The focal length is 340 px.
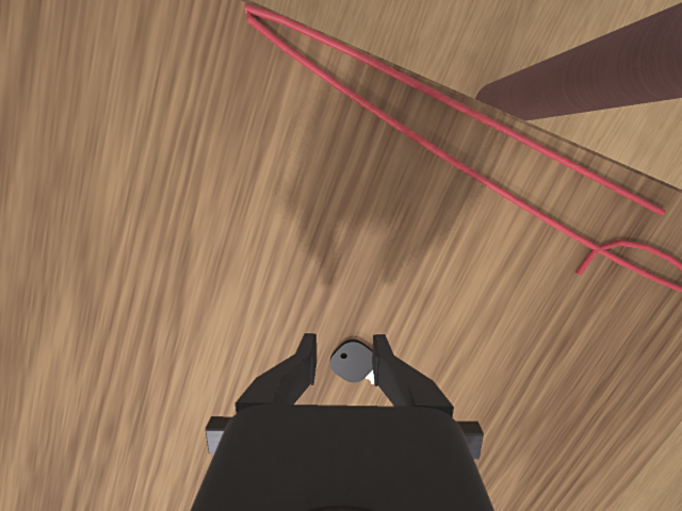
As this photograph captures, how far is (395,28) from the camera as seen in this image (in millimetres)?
716

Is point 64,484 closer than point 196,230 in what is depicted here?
No

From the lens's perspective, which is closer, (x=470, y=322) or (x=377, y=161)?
(x=377, y=161)

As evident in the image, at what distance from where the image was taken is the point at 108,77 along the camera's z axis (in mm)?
156

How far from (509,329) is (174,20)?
229 mm

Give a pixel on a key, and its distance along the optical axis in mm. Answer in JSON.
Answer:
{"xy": [353, 361], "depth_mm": 199}

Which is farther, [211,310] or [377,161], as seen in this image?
[211,310]

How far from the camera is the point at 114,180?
0.556 feet

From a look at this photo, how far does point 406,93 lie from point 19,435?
0.985 feet

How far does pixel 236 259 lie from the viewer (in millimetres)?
183

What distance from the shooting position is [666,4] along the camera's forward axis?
716mm

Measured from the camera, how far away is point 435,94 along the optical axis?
0.521 ft

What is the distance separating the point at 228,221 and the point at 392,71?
0.349 feet

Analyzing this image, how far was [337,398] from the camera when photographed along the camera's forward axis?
0.691ft

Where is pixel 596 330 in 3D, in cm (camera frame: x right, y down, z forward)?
(14.9, 4.4, 20.1)

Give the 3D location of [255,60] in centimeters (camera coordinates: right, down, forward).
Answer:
(-3.9, -8.8, 15.6)

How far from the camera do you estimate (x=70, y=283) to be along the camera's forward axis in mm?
184

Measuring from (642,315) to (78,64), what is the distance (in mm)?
319
